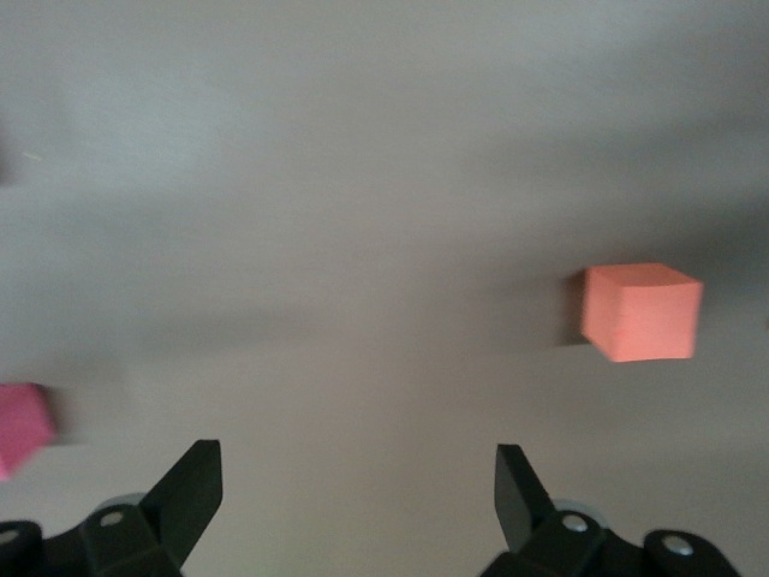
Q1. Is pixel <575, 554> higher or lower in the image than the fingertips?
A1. Pixel <575, 554> is lower in the image.

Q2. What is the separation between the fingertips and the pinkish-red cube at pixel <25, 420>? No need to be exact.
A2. The pinkish-red cube at pixel <25, 420> is 404mm away.

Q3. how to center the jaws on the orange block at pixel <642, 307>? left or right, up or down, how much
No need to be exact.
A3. Correction is 196mm to the right and 37mm up.

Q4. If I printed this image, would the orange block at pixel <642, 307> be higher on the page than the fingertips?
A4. Yes.

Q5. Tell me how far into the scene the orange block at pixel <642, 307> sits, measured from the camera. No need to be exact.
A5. It's roughly 338mm from the lens.

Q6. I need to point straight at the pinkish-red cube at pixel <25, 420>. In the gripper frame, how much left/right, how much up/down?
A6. Move the gripper 315mm to the left and 73mm down.

